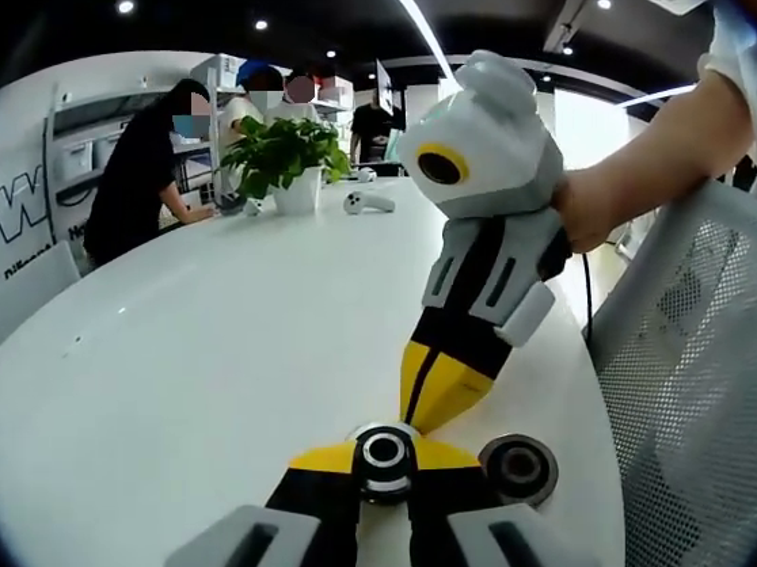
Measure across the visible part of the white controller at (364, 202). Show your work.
Real size ≈ 12.1 cm
Edge pixels: (345, 202), (394, 202)
Size in pixels = 394 - 345 = 49 px
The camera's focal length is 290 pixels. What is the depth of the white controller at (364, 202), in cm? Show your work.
Distance = focal length · real size / size in pixels = 290 · 12.1 / 49 = 71.6 cm
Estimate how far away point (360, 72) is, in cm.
395.9
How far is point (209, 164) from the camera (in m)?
2.164
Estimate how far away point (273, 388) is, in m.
0.182
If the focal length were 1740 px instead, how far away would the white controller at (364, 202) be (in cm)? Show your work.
Distance = focal length · real size / size in pixels = 1740 · 12.1 / 49 = 429.7 cm
